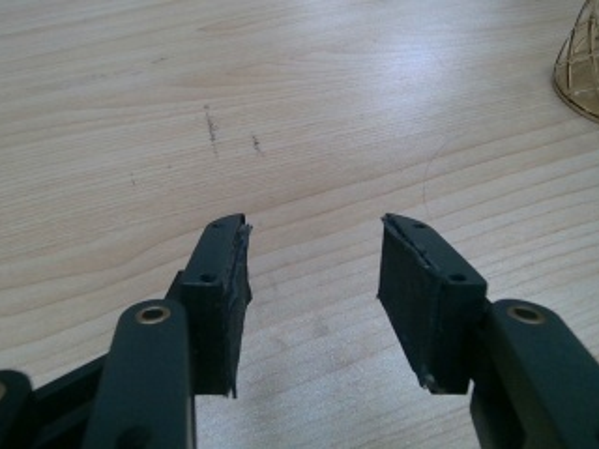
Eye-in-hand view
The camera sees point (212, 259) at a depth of 0.084 m.
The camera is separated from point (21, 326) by 0.153 m.
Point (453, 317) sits 0.077 m from the camera.
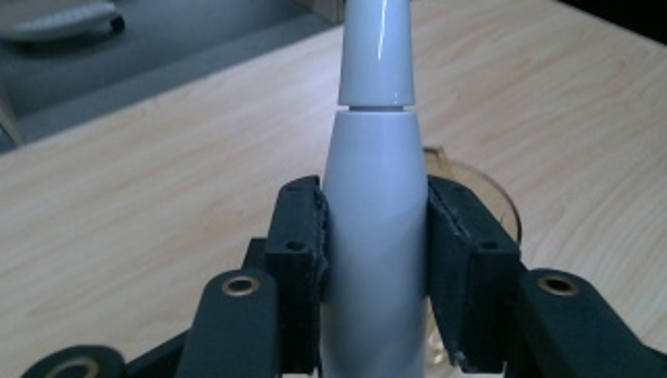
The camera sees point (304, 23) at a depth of 1.661 m.
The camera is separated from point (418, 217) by 0.092 m.
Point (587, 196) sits 0.351 m from the camera.
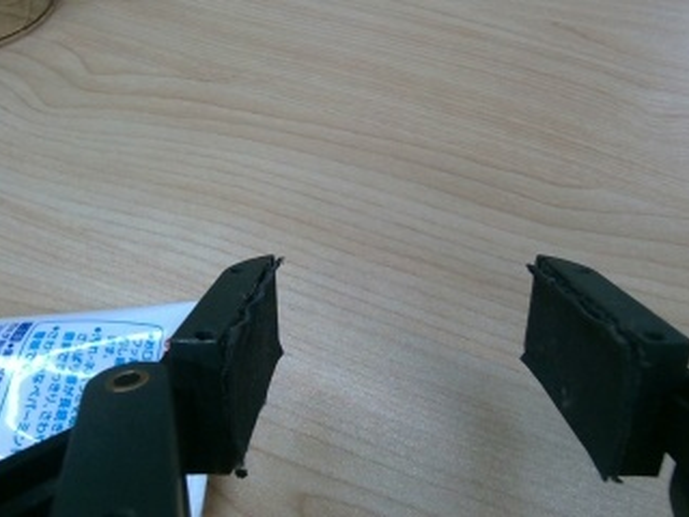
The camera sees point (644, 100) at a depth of 0.183 m.
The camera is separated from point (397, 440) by 0.124 m.
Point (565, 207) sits 0.159 m from the camera.
